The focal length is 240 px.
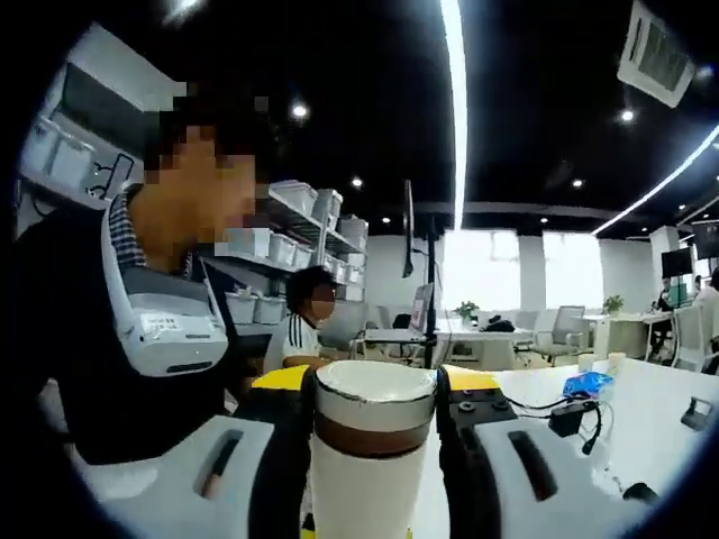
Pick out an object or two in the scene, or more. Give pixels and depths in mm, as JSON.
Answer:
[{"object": "lid", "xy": [374, 405], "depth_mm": 76}]

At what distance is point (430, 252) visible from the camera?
3.711 feet

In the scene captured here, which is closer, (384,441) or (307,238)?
(384,441)

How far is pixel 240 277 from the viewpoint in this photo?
1.666 metres

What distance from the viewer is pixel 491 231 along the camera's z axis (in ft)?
14.469

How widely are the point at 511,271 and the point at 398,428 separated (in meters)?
4.849

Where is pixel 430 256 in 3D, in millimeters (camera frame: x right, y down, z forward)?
(293, -38, 1125)

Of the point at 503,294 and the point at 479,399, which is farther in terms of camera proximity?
the point at 503,294

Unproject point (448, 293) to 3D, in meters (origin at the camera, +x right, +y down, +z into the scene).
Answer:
(1.511, 0.563, 4.373)

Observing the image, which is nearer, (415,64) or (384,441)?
(384,441)

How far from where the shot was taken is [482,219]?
431.7 centimetres

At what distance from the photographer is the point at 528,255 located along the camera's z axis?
3.978 metres

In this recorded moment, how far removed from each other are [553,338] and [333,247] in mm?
3032

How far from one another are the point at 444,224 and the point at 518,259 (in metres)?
1.699

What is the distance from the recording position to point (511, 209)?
356.5 cm

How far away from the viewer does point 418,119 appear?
7.361 ft

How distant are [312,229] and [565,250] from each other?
189.44 inches

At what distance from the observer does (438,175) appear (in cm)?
322.5
